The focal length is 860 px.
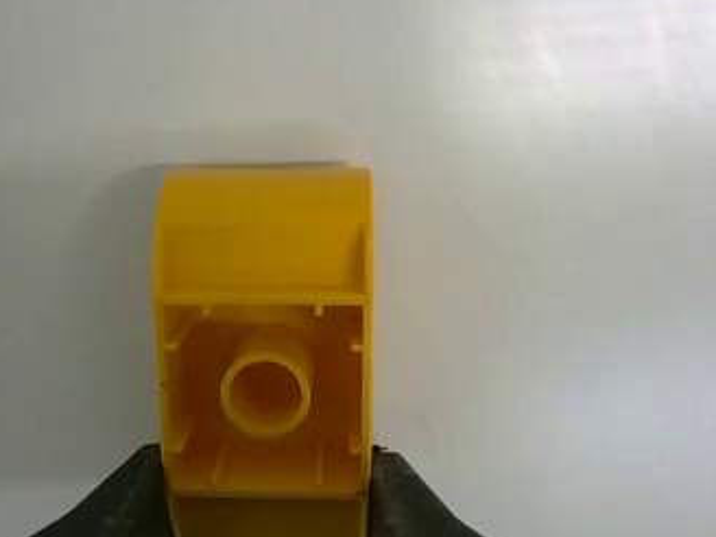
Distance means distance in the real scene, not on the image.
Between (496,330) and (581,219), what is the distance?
0.024 m

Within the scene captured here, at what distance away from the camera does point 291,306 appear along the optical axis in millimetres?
130

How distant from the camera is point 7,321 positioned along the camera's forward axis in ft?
0.471

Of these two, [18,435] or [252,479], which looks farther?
[18,435]

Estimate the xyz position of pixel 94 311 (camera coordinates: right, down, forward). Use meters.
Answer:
(-0.045, 0.007, 0.145)

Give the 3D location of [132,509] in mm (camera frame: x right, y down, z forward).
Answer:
(-30, 32, 108)

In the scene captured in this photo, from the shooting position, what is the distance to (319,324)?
0.131 m

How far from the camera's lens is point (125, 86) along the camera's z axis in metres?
0.136

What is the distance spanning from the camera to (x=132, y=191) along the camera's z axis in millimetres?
140

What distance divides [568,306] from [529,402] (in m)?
0.019

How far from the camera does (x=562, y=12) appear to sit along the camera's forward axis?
0.459 ft

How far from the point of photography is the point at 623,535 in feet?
0.547

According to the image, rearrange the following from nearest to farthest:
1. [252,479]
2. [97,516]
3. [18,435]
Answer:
[97,516]
[252,479]
[18,435]

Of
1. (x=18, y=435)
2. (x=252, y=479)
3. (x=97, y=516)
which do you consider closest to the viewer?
(x=97, y=516)

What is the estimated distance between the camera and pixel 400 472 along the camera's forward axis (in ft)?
0.416

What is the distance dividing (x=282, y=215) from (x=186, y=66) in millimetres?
31

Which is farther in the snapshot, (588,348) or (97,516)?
(588,348)

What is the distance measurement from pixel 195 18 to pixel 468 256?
5.9 cm

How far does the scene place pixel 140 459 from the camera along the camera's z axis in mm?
134

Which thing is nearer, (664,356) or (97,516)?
(97,516)

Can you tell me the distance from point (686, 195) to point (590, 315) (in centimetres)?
2.5

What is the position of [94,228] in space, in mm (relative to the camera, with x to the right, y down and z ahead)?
(-44, -7, 141)

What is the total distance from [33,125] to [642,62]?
0.098 meters
